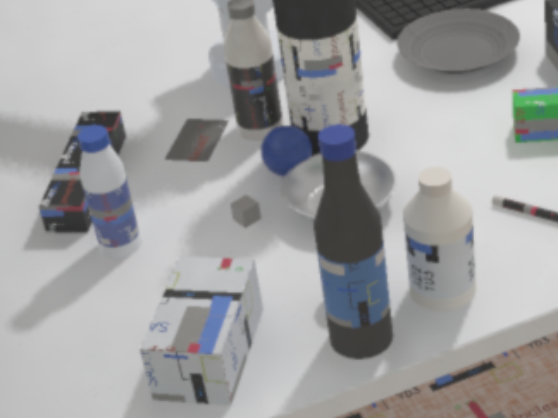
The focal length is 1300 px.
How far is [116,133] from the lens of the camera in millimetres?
1521

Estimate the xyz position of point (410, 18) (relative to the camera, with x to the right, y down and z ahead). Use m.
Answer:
(0.168, -0.244, 1.667)

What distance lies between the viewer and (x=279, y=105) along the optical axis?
1512 mm

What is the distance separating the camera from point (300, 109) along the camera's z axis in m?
1.438

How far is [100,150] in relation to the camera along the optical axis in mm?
1301

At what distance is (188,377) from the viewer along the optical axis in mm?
1166

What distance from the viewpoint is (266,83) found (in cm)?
147.6

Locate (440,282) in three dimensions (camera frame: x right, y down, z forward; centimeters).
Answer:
(15.0, 6.9, 122.2)

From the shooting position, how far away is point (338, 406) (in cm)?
118.3

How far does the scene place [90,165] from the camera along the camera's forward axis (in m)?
1.309

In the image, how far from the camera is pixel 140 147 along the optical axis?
1538 millimetres
